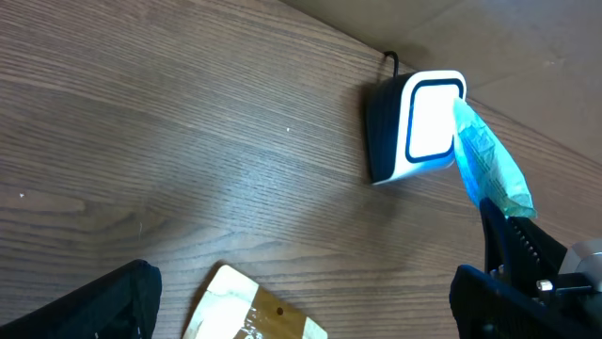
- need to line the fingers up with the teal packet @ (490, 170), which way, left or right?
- right
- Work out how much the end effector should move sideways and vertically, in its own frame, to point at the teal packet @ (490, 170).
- 0.161 meters to the right, 0.042 meters down
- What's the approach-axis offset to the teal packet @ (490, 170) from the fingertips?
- 0.162 meters
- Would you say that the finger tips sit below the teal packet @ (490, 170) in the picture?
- yes
